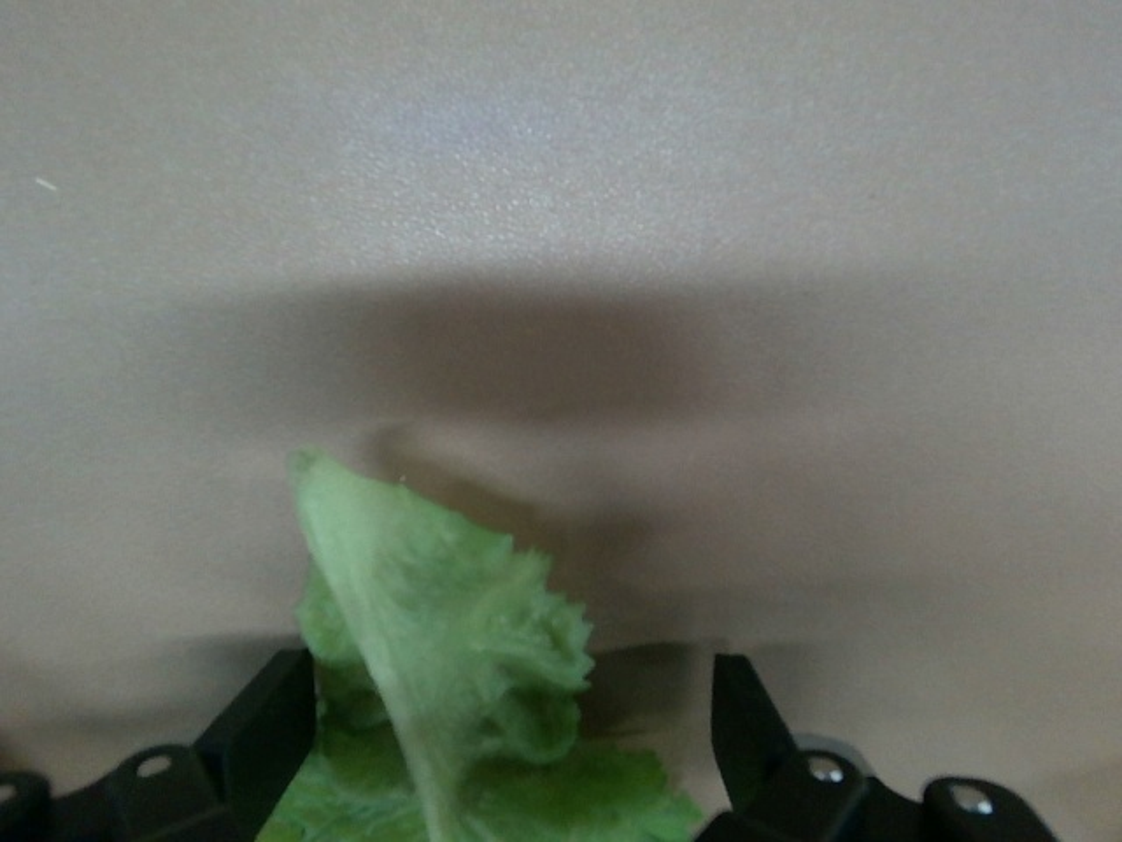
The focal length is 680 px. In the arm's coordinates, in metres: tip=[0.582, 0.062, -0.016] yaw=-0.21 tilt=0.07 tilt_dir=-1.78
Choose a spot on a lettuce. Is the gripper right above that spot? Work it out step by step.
Lettuce: pixel (453, 665)
Spot straight below the gripper: (520, 670)
Error right in the picture ≈ -0.011 m
Error up in the picture ≈ 0.020 m
Picture right, in the arm's axes = (cos(yaw), sin(yaw)) = (cos(-0.21), sin(-0.21)) = (0.978, -0.208)
Picture up, in the arm's axes = (-sin(yaw), cos(yaw)) = (0.208, 0.978)
Move = error right × picture right + error up × picture up = -0.011 × (0.978, -0.208) + 0.020 × (0.208, 0.978) = (-0.007, 0.022) m
Goal = tip + move = (0.582, 0.062) + (-0.007, 0.022) = (0.575, 0.084) m
Distance to move = √((-0.007)² + 0.022²) = 0.023 m
Lined up (within 0.02 m)? 0.023 ≥ 0.02, so no
